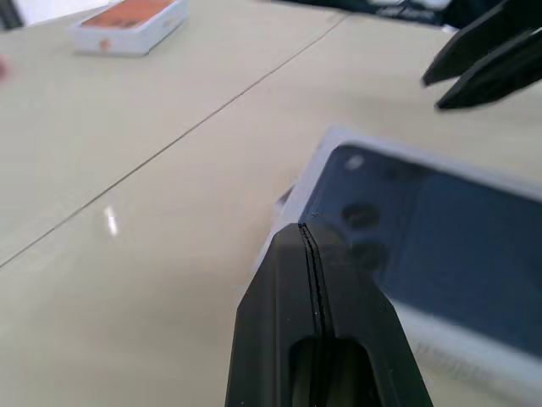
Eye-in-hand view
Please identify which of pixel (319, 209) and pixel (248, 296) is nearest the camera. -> Going with pixel (248, 296).
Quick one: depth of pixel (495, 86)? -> 159 millimeters.
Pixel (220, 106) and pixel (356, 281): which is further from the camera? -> Pixel (220, 106) is the farther one.
